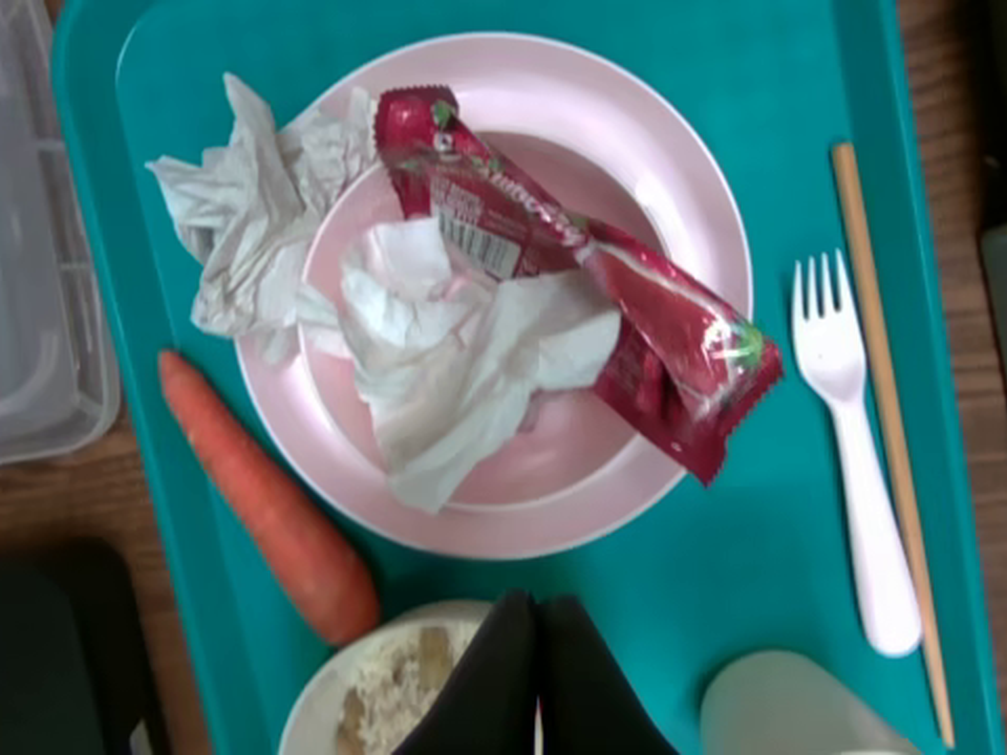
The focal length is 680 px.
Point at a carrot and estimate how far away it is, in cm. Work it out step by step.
Position in the image: (313, 558)
Endpoints: (236, 511), (288, 476)
Apparent size = sqrt((288 - 236)^2 + (511 - 476)^2) = 63 px
Actual size: about 2.2 cm
Depth = focal length * actual size / apparent size = 680 * 2.2 / 63 = 23.7 cm
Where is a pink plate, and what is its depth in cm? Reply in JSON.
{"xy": [577, 122], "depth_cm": 24.6}
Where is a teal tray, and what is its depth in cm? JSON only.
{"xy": [714, 584], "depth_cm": 27.1}
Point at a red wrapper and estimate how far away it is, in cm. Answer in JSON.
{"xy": [691, 374], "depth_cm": 18.5}
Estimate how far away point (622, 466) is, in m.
0.250
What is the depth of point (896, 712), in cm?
27.3
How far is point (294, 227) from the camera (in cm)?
20.8
